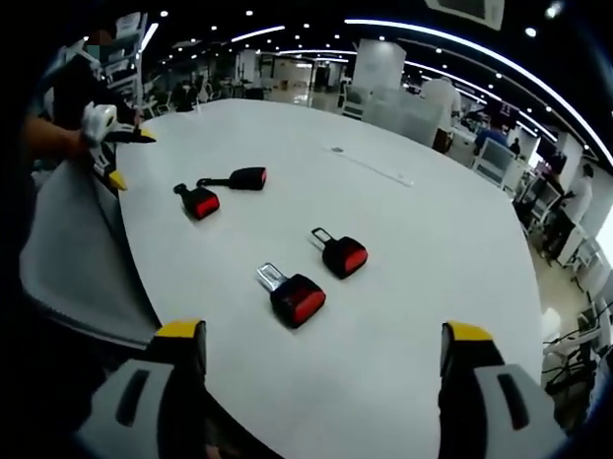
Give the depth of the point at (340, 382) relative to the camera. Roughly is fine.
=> Approximately 17cm.
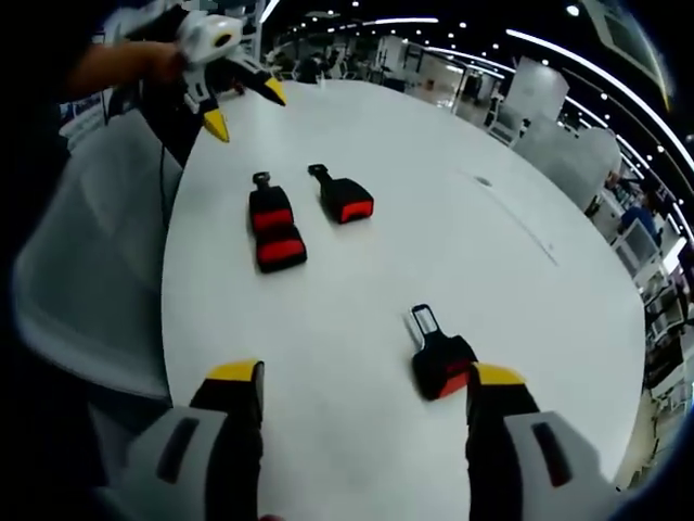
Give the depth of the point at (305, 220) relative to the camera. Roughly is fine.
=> Approximately 28cm.
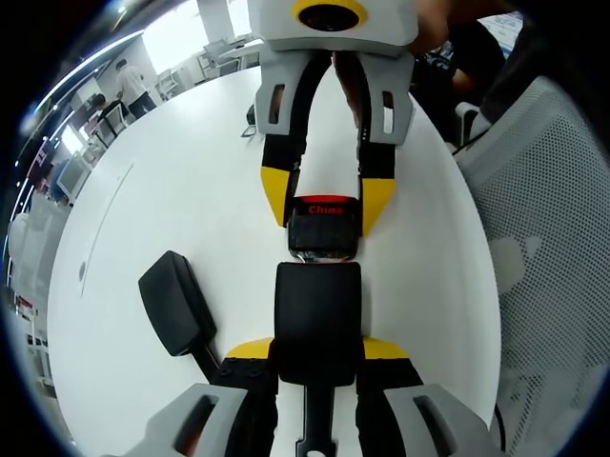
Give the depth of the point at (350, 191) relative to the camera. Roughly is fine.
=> Approximately 17cm.
